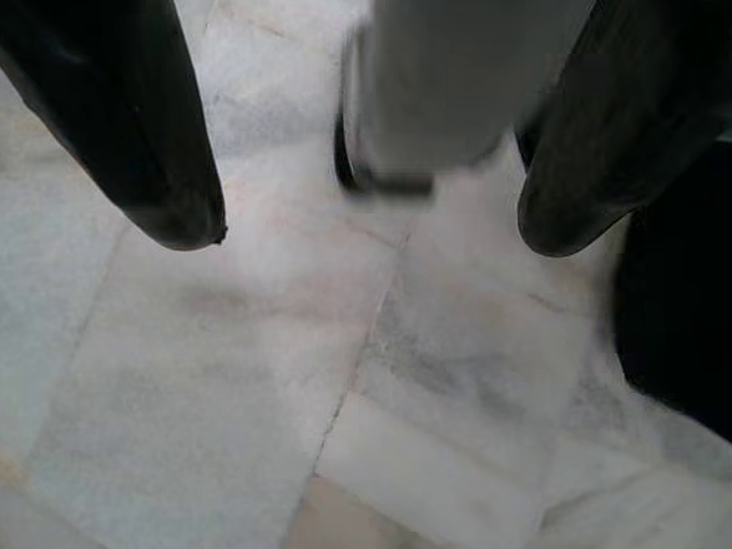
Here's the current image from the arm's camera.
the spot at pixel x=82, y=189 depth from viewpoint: 57.5 cm
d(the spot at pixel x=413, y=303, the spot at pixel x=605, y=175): 53.8 cm
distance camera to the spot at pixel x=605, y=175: 7.2 cm
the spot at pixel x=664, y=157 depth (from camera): 6.5 cm
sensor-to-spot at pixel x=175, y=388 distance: 58.8 cm
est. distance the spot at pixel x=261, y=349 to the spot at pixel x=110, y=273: 19.6 cm
